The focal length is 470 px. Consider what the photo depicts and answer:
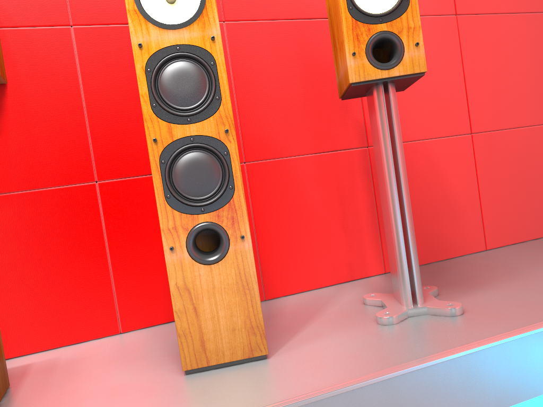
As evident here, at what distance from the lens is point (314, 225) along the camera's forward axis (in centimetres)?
175

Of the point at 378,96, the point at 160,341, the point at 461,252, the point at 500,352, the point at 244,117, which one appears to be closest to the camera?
the point at 500,352

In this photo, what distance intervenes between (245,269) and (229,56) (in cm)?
87

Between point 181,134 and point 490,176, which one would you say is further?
point 490,176

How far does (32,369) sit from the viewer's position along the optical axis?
130 centimetres

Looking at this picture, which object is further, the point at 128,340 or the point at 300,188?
the point at 300,188

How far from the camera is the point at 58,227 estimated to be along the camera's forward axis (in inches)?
58.0

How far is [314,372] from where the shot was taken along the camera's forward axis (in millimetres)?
1006

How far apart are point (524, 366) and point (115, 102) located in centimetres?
137

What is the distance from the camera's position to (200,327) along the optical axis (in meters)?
1.09

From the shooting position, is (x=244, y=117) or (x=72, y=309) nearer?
(x=72, y=309)

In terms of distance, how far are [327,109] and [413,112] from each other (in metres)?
0.38

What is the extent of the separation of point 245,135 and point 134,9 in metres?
0.68

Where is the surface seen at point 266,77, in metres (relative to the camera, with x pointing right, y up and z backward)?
(-0.02, 0.46, -1.70)

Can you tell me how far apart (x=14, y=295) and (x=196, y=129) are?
84cm

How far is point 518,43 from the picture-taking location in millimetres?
2068

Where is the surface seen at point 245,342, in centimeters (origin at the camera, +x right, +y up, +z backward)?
(-6, -33, -111)

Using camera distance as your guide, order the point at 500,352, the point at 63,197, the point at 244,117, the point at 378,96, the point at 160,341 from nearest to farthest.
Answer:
the point at 500,352, the point at 378,96, the point at 160,341, the point at 63,197, the point at 244,117

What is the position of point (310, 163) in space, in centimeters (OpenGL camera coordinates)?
(14, 15, -175)

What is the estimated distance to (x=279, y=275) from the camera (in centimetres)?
171

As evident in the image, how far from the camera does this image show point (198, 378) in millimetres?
1068

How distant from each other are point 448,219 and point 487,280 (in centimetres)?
45

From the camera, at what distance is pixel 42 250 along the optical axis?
57.4 inches
